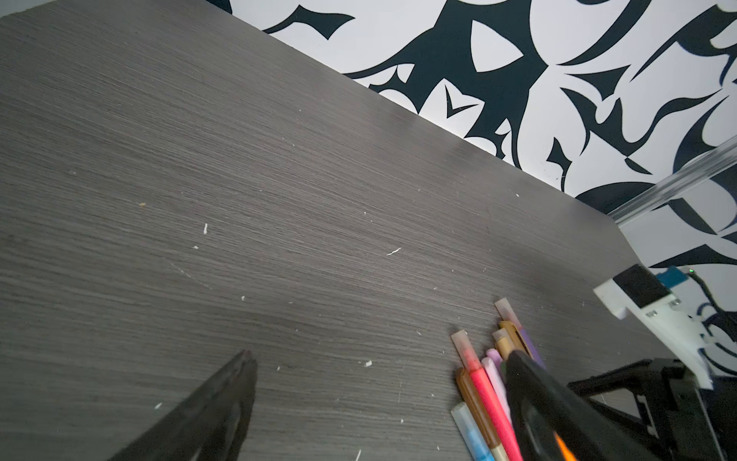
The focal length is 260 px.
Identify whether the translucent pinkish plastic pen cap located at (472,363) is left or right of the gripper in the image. Right, no doubt.
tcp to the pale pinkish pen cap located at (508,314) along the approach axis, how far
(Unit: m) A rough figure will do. About 0.17 metres along the axis.
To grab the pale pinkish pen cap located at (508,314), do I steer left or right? I'd say right.
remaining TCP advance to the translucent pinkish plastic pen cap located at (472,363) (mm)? About 105 millimetres, forward only.
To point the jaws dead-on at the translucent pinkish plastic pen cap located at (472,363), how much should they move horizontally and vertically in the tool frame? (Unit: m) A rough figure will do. Move the gripper 0.09 metres to the right and 0.14 metres down.
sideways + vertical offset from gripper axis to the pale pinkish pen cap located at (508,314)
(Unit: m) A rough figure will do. Aligning the claw with the pale pinkish pen cap located at (508,314) in the gripper's own frame takes 0.16 metres to the right and 0.15 metres down.
